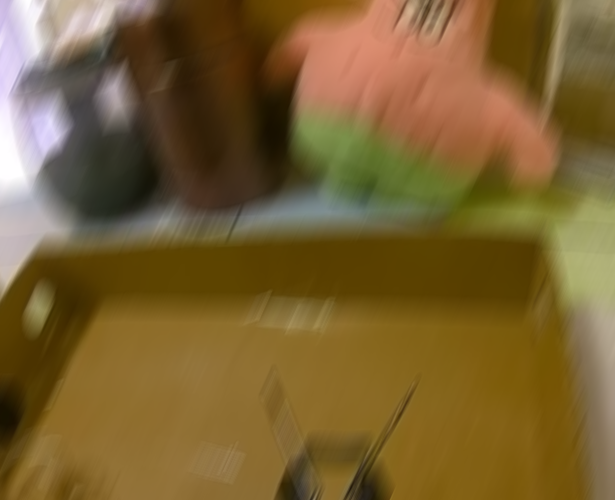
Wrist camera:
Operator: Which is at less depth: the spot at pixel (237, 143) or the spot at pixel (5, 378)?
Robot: the spot at pixel (5, 378)
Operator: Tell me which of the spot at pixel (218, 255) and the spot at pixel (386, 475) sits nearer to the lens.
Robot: the spot at pixel (386, 475)
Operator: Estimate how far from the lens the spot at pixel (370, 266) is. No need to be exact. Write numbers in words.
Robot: thirty-one centimetres
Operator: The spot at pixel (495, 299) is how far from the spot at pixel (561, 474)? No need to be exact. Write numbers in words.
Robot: thirteen centimetres
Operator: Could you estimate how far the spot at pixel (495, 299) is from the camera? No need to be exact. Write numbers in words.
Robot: thirty centimetres
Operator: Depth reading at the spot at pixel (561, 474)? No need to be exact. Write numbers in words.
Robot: eighteen centimetres
